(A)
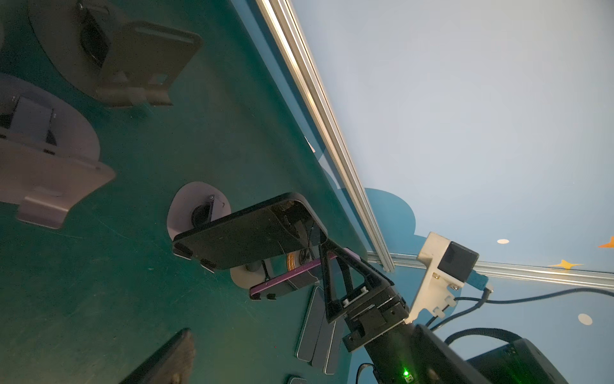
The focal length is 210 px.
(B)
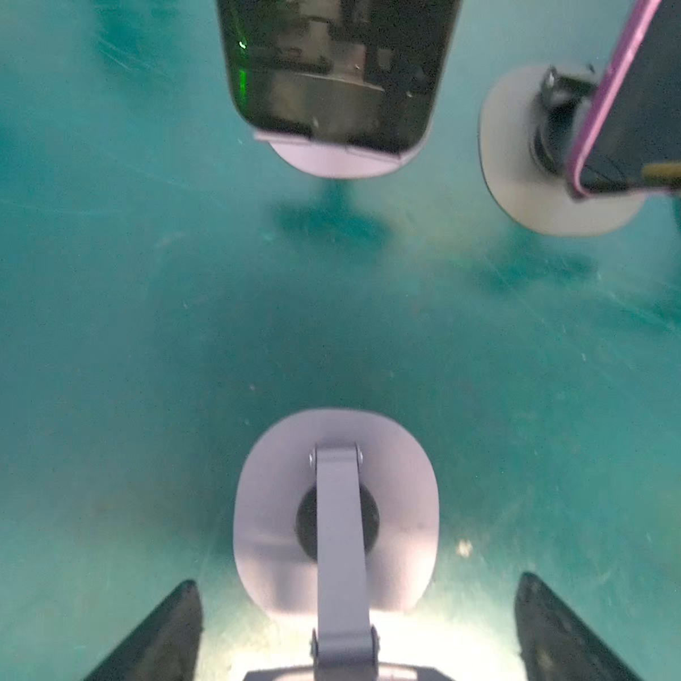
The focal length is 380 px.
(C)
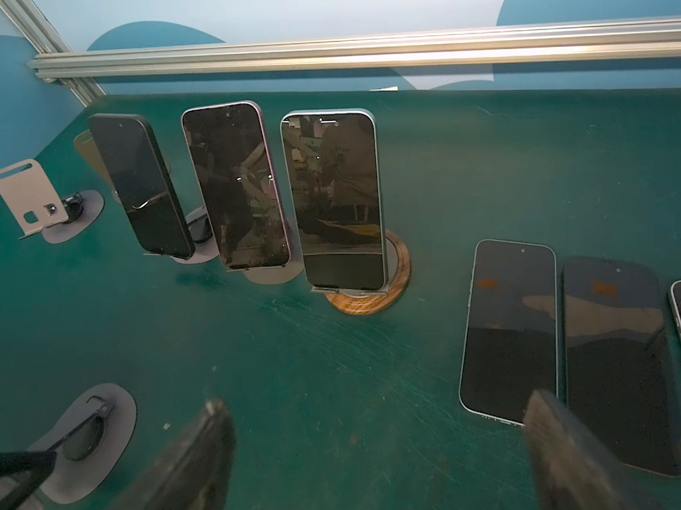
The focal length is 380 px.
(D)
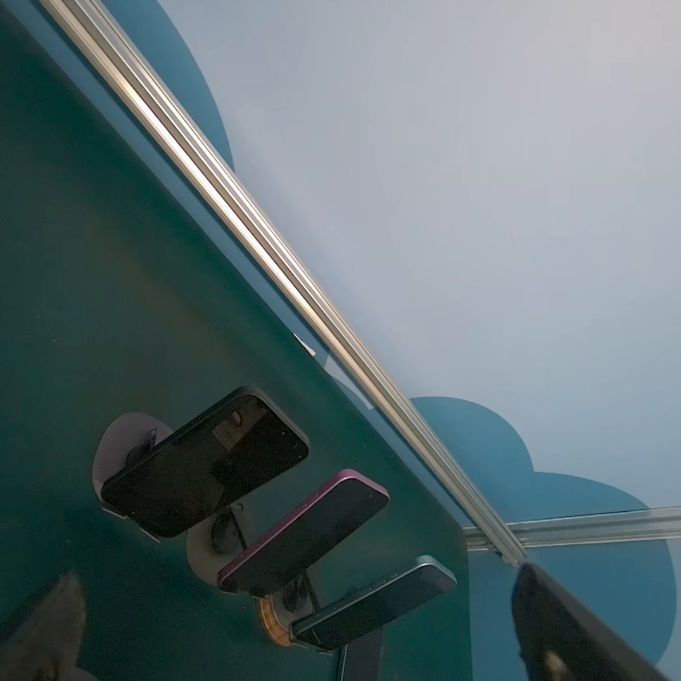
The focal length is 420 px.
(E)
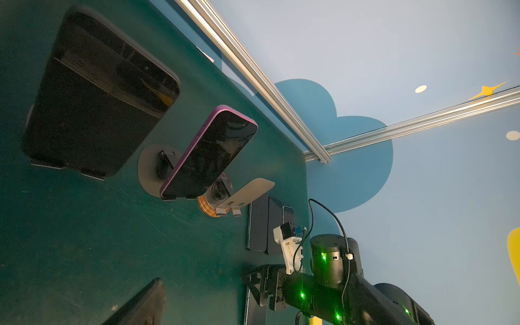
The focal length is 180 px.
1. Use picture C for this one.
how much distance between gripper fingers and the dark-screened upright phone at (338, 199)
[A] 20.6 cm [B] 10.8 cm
[A] 20.6 cm
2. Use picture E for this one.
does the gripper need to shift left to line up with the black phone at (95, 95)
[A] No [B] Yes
[B] Yes
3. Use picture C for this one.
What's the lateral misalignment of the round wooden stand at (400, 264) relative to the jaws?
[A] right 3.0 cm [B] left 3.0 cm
[A] right 3.0 cm
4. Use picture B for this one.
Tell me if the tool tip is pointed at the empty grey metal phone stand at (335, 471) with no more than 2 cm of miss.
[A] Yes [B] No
[A] Yes
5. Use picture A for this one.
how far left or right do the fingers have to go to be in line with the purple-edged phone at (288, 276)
Left 1.4 cm.
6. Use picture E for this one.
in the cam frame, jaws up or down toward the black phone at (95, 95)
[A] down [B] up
[B] up
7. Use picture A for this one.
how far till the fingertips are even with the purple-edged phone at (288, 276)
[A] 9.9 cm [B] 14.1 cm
[B] 14.1 cm
